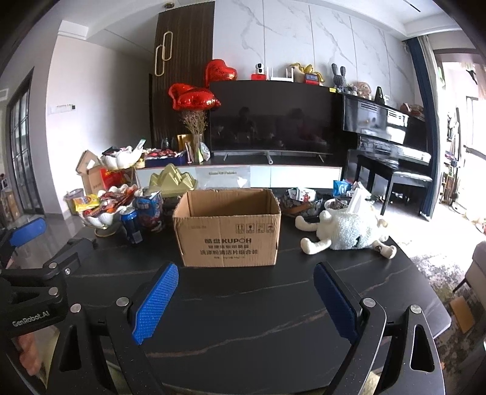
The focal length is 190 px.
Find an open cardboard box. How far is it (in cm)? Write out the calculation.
Location: (229, 226)
Edges: (174, 229), (280, 226)
Size in the image = √((280 - 174)² + (229 - 226)²) = 106 px
Real size ≈ 23.3 cm
Depth = focal length · real size / size in the image = 190 · 23.3 / 106 = 41.8 cm
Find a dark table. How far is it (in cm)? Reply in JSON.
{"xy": [243, 307], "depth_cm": 34.8}
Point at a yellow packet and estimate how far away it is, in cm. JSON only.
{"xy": [87, 202], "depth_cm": 51.7}
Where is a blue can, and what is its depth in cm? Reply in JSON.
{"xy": [131, 225], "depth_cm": 48.9}
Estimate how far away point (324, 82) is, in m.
1.512
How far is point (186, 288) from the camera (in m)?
0.388
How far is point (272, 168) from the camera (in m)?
1.556
